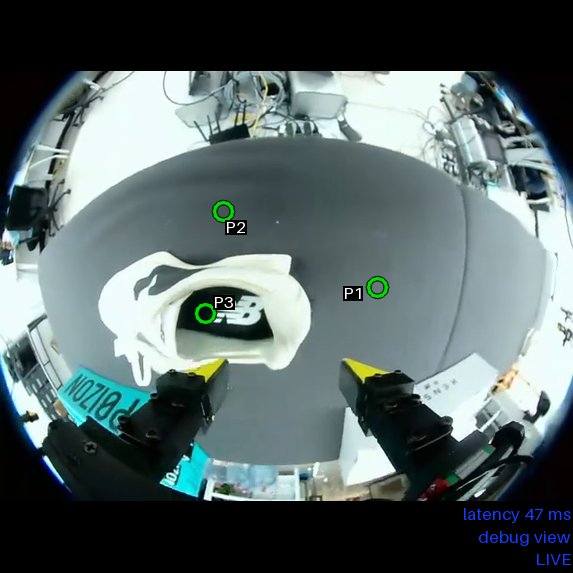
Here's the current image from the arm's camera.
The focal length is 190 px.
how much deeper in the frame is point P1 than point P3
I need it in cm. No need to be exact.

4 centimetres

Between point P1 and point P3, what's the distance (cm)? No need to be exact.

20 centimetres

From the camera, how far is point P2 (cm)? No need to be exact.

19 centimetres

